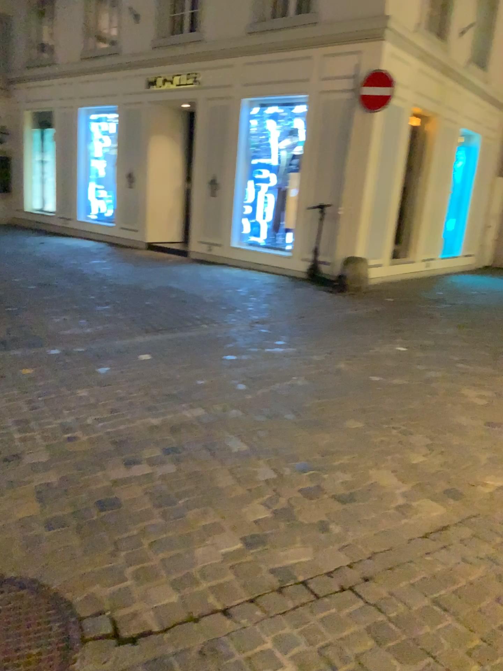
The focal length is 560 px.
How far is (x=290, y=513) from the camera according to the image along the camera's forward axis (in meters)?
2.41

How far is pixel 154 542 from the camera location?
2.14m

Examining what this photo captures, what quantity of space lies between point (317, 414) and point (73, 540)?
1773 millimetres

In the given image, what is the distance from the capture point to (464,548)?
7.44 feet

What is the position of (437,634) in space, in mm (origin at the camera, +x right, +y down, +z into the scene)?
(597, 977, 1777)

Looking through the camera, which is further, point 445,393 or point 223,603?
point 445,393

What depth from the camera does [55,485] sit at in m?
2.46

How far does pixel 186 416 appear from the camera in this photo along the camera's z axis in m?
3.30

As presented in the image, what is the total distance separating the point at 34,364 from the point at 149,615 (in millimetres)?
2621

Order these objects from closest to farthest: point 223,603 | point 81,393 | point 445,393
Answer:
point 223,603
point 81,393
point 445,393

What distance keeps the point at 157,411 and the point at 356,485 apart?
1.28 m

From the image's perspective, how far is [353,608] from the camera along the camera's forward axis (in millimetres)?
1881

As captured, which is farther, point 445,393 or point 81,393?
point 445,393

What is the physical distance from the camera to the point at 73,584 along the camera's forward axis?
1.91m

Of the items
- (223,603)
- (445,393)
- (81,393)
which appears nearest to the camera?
(223,603)

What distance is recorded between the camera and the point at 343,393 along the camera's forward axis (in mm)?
3885

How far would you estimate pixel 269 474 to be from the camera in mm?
2723

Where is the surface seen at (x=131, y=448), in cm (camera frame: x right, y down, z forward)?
(-61, 61, 285)

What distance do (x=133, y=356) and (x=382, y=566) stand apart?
2732 millimetres

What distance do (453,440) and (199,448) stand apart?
1.51m

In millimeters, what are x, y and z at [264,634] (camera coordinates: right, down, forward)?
(44, 957, 1741)

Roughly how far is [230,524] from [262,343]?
275cm
